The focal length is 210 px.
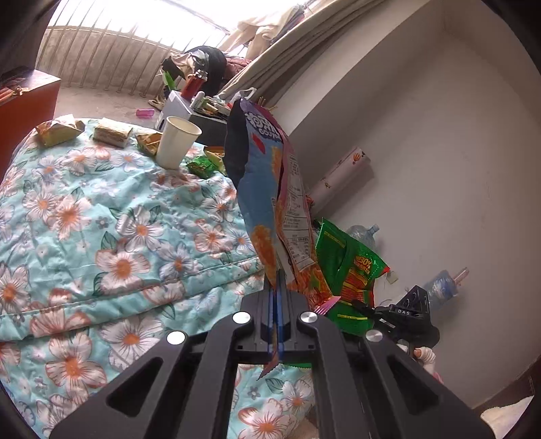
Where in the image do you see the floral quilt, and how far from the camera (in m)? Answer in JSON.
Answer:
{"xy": [101, 236], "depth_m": 0.183}

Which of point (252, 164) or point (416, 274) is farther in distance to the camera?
point (416, 274)

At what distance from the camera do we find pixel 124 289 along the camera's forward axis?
174 mm

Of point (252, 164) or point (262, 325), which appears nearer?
point (262, 325)

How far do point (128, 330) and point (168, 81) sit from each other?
1.542 metres

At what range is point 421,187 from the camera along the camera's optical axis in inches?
51.87

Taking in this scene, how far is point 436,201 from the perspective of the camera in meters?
1.257

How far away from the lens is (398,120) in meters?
1.329

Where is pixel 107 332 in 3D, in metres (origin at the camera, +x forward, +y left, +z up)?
(0.136, 0.160, -0.102)

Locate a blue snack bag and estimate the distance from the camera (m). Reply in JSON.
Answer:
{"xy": [266, 189], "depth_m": 0.116}

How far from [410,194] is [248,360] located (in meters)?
1.758

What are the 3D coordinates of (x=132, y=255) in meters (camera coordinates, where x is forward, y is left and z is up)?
(0.202, 0.161, -0.032)

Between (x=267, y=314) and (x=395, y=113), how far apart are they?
75.40 inches

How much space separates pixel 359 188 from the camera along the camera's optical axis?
1.616 meters

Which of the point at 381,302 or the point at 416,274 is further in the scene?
the point at 381,302

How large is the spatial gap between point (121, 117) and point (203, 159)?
1356mm

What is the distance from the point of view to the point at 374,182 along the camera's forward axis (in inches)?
60.59

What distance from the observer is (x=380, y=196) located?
5.003 feet

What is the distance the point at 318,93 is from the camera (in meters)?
1.133
